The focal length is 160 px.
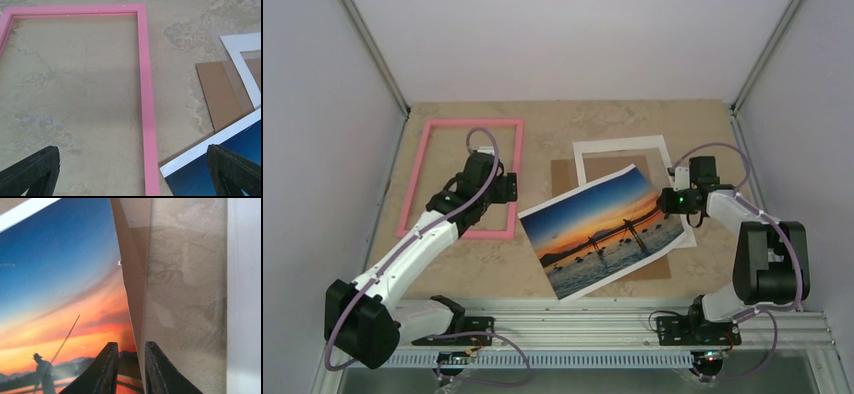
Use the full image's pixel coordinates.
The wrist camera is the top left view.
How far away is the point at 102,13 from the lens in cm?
38.8

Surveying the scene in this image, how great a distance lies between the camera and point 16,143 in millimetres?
270

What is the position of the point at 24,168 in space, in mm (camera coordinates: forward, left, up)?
(66, 45, -29)

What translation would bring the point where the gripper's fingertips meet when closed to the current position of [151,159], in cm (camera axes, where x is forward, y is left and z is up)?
(14.5, -3.0, -5.8)

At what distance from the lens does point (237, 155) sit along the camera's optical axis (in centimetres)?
7.5

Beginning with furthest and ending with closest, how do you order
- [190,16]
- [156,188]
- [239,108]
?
[190,16], [239,108], [156,188]

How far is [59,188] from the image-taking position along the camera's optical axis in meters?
0.243

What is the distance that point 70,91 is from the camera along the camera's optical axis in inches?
12.11

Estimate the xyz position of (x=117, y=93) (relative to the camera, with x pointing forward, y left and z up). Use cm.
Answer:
(30.5, 2.6, 1.1)

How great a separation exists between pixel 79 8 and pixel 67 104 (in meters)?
0.250

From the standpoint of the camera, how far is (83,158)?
259 mm

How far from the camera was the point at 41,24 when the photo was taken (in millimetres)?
378

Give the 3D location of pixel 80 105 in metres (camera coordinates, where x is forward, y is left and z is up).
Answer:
(0.296, 0.095, -0.013)

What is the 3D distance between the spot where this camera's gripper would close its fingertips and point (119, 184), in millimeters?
180

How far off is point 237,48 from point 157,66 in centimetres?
18.3

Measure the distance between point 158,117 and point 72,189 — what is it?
0.592ft

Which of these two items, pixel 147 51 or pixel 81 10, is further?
pixel 81 10

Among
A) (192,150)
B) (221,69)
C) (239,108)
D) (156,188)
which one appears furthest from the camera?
(221,69)

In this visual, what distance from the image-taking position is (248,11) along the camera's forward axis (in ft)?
1.275

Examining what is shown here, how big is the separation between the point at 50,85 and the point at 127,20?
231mm

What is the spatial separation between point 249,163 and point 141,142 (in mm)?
210

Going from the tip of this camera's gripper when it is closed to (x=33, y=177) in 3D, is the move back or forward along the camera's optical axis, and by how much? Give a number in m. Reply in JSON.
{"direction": "back", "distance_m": 0.023}

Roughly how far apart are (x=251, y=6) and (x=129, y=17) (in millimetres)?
309

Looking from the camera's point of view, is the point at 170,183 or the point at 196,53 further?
the point at 196,53

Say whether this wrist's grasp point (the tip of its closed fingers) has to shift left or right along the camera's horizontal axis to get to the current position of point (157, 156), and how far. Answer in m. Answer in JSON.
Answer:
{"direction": "right", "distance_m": 0.038}

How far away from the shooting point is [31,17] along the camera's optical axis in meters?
0.387

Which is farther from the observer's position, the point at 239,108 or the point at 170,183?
the point at 239,108
